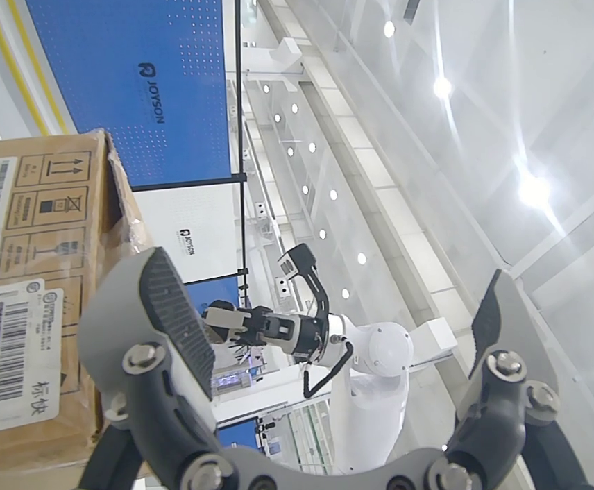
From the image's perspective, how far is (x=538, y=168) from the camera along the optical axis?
13.440 ft

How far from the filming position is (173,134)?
7.798ft

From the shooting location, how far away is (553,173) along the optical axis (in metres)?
3.94

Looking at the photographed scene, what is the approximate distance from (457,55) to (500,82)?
890 mm

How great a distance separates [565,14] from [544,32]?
0.29 metres

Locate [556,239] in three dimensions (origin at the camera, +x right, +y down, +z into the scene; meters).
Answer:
(3.427, -0.089, 3.997)

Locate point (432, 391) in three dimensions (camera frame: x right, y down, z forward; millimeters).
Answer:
(2380, 2591, 5494)

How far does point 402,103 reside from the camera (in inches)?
232.29

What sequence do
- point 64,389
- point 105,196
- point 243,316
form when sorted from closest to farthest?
1. point 64,389
2. point 105,196
3. point 243,316

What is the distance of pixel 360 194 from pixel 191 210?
4474mm

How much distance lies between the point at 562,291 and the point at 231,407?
507.5cm

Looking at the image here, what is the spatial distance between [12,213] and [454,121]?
5.84m

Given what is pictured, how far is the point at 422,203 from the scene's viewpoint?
232.25 inches

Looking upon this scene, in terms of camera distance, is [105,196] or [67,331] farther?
[105,196]

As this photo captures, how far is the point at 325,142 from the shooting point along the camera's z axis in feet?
24.23

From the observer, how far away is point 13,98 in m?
1.71

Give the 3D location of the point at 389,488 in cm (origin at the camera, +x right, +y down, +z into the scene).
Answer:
(1.7, 4.4, 5.6)

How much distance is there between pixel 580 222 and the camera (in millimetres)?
3737

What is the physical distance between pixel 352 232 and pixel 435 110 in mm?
2761

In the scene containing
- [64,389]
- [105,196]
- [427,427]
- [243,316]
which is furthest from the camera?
[427,427]

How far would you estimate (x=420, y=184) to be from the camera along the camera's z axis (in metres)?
5.88

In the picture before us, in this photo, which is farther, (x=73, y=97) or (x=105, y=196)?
(x=73, y=97)

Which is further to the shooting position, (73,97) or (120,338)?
(73,97)
